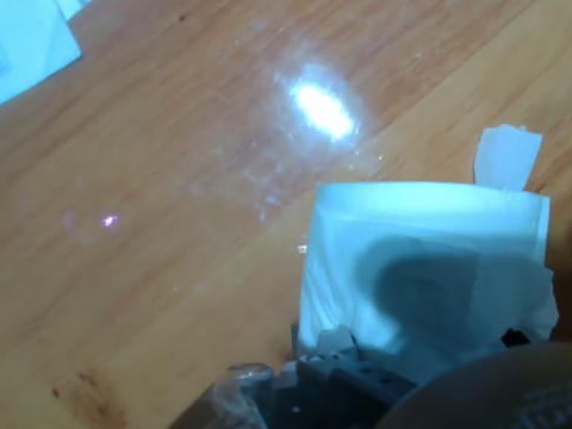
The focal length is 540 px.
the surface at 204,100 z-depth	316 mm
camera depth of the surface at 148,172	322 mm
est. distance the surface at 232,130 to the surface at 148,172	55 mm
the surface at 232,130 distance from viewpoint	316 mm
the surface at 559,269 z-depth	300 mm
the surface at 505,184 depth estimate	298 mm
